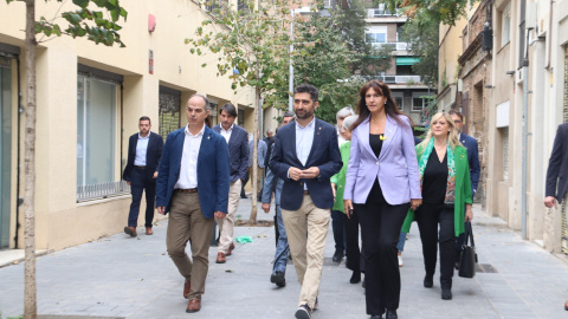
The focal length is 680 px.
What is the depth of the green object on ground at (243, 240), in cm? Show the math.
Edge pixels: (235, 239), (252, 239)
Real span ≈ 29.3 cm
Span in pixels = 252 - 235 = 17 px
Depth = focal length · real span / span in pixels = 680 · 29.3 / 17 = 1172.0 cm
